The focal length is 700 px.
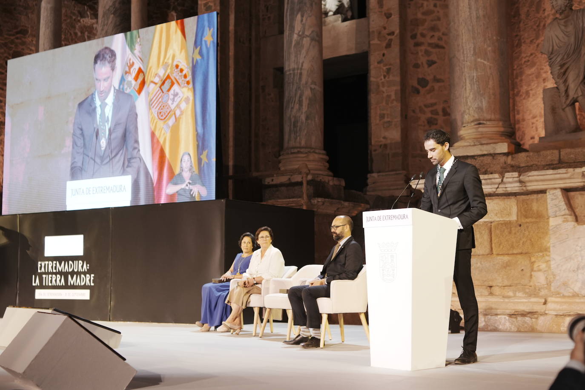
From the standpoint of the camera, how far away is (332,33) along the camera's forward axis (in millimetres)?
13812

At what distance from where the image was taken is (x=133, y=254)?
907cm

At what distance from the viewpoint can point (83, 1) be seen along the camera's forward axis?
1703 centimetres

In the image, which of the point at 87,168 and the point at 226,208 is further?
the point at 87,168

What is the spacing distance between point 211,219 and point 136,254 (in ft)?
4.00

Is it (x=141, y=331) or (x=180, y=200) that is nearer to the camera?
(x=141, y=331)

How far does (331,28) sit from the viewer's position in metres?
13.9

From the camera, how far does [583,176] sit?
665 cm

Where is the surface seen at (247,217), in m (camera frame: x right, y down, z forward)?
(-0.57, 0.29, 8.83)

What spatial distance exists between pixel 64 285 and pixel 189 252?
7.23 ft

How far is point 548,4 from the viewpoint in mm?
11805

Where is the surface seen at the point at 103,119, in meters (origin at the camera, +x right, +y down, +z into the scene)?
(-2.69, -1.08, 10.02)

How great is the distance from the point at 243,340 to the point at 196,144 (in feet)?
11.8

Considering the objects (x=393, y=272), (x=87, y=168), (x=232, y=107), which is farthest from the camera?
(x=232, y=107)

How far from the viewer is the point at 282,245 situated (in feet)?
31.3

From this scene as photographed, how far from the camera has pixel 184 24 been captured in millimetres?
9398

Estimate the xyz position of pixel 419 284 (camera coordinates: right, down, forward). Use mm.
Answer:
(703, 496, 3895)

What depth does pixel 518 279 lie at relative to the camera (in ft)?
22.7

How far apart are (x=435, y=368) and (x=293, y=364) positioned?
868 mm

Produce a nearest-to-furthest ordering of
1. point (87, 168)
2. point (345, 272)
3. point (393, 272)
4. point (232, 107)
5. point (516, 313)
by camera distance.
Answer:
point (393, 272)
point (345, 272)
point (516, 313)
point (87, 168)
point (232, 107)

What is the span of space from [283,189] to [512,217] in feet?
16.0

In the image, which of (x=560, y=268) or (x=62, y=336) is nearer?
(x=62, y=336)

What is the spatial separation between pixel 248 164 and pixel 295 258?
5033 mm
